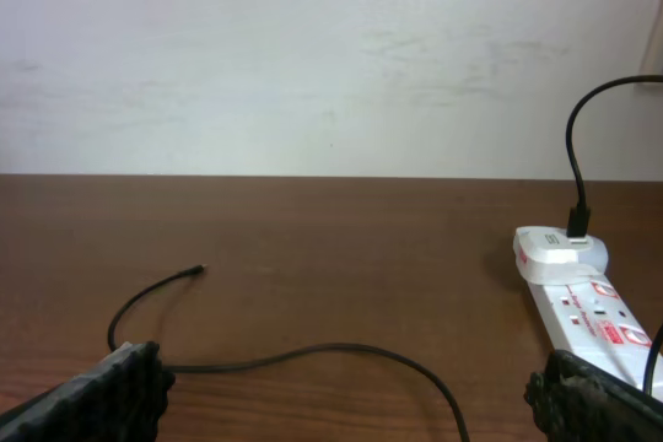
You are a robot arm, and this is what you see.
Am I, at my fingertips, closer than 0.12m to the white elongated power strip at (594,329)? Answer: no
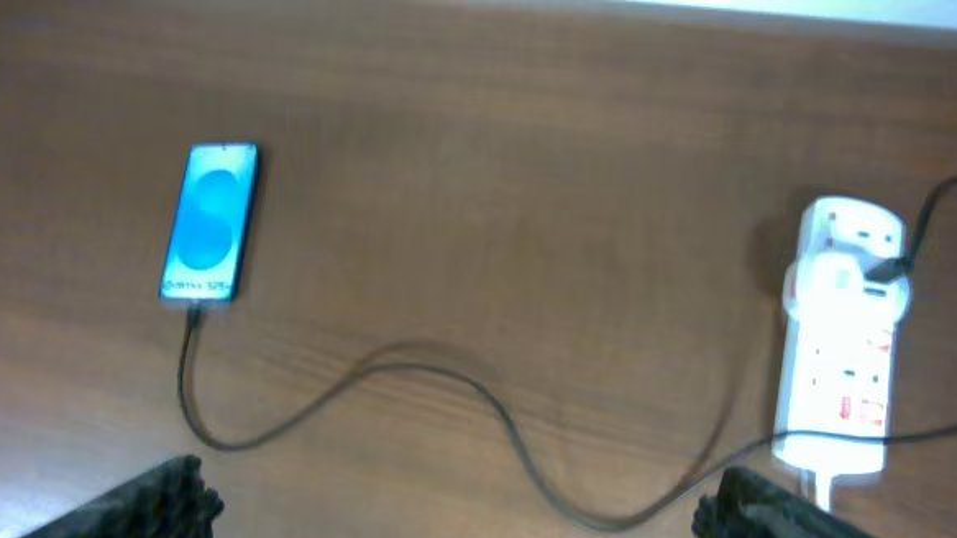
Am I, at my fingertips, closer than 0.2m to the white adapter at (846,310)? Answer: no
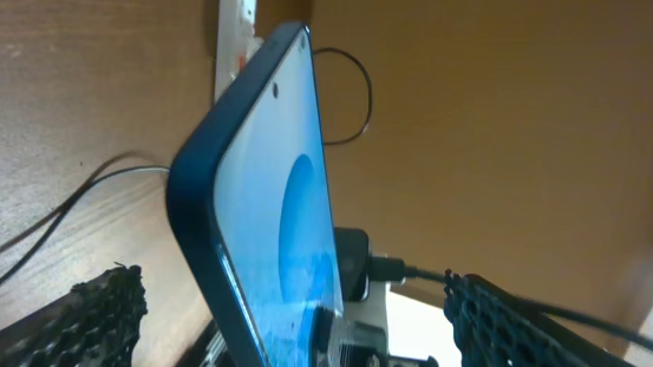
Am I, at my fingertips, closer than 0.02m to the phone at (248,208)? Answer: no
